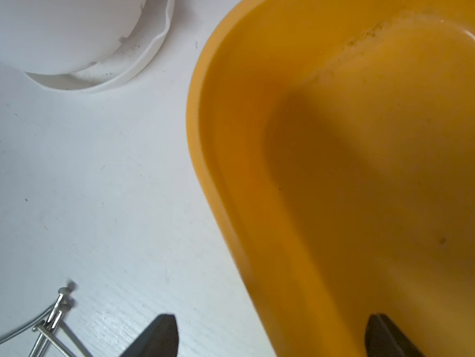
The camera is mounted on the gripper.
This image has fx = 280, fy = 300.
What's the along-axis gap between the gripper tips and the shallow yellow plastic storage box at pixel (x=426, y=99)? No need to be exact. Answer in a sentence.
It's 9 cm.
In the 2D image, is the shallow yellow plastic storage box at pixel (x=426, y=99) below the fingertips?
No.
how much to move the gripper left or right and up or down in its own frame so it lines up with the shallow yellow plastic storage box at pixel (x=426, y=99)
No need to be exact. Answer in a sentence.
Go 8 cm to the right and 5 cm up.
